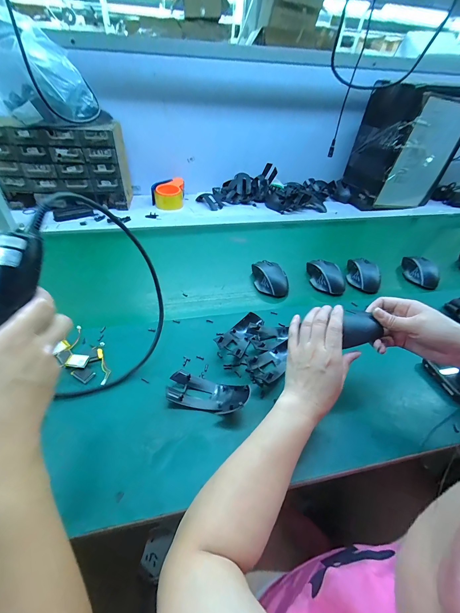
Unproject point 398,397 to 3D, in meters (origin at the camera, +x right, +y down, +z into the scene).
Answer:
(0.263, 0.145, 0.416)

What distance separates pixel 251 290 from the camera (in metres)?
0.592

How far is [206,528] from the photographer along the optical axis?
23.3 cm

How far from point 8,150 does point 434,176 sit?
1.273 meters

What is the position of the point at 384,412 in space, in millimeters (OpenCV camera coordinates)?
(233, 162, 401)

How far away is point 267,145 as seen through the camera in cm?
110.6

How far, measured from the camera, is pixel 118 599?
1.219ft

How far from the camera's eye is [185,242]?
2.411ft

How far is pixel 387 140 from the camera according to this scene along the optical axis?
2.623 feet

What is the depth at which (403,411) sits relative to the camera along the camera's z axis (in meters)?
0.402

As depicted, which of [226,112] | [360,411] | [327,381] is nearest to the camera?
[327,381]

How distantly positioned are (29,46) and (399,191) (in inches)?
42.11

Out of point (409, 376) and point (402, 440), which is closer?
point (402, 440)

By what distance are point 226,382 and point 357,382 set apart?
209mm

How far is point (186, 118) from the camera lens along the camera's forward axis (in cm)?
111.1

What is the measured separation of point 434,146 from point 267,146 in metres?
0.568

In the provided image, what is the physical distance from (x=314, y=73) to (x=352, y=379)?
91.8 centimetres

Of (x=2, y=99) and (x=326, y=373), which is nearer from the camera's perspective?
(x=326, y=373)

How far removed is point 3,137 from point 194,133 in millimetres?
713

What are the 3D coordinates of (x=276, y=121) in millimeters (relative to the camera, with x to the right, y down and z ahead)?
(163, -661, 989)

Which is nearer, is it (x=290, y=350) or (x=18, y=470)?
(x=18, y=470)

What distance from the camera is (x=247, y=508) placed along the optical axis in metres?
0.245

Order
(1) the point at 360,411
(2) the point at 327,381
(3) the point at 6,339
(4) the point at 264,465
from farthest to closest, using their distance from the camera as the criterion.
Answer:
(1) the point at 360,411 → (2) the point at 327,381 → (4) the point at 264,465 → (3) the point at 6,339
